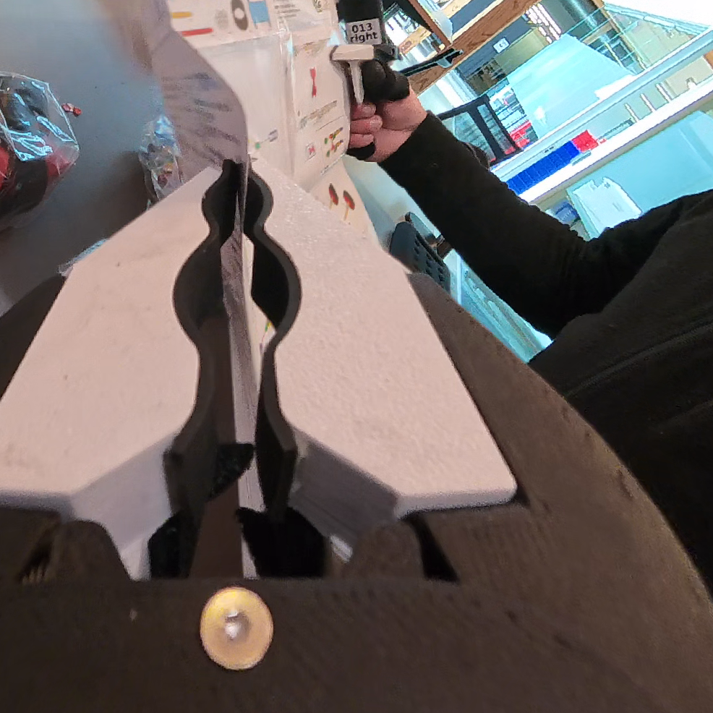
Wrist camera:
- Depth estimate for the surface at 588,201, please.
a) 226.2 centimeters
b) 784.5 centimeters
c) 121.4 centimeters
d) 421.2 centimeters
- d
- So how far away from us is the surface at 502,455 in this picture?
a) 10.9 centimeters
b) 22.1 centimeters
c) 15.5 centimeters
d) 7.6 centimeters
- d
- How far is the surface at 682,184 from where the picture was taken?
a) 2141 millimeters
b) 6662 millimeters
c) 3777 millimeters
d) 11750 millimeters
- c
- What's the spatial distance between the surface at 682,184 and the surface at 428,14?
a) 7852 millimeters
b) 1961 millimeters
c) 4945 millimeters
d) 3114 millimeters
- b
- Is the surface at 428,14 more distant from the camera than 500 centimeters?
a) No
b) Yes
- a
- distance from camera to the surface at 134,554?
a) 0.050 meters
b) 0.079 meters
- b
